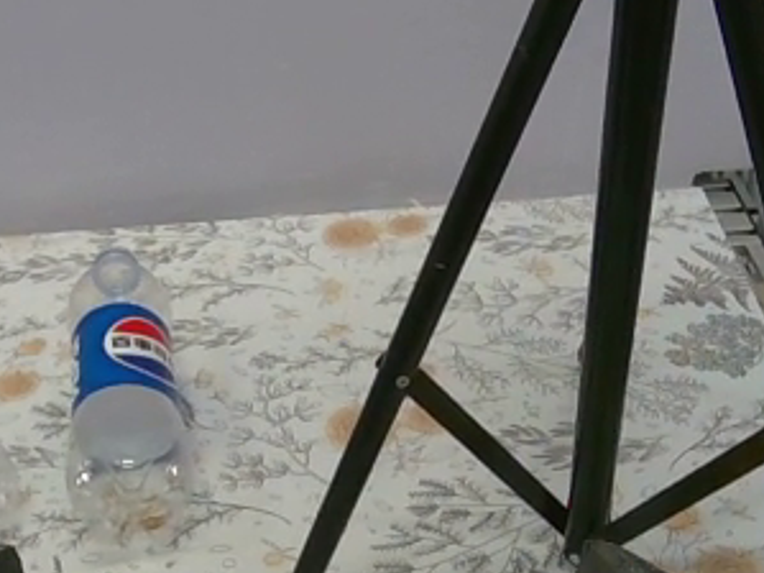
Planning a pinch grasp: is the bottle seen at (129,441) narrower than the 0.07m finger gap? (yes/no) yes
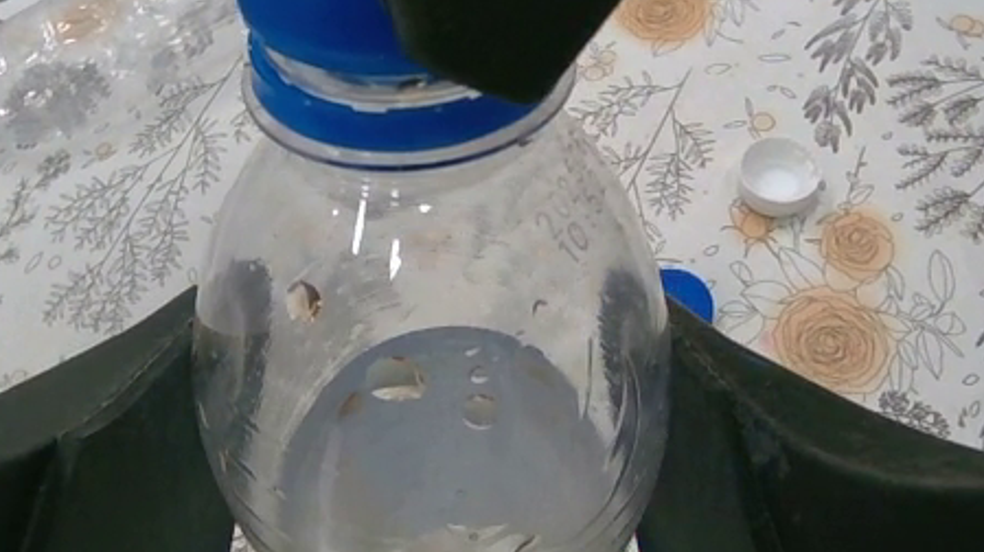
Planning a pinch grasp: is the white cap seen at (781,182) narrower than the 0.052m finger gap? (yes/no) yes
